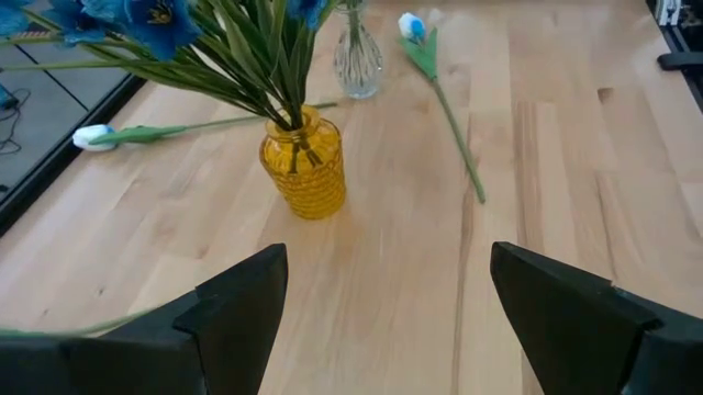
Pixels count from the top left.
Prompt: The green stem at (467, 155) is fixed in place; which horizontal direction should the dark-budded flower at (20, 23) be shifted to reach it?
Response: right

Prompt: Does moving the green stem at (467, 155) to where the dark-budded flower at (20, 23) is mean moving it farther from the camera or closer to the camera?
Response: closer

Prompt: For reaching the dark-budded flower at (20, 23), does the green stem at (467, 155) go up or down in the picture?
Response: up

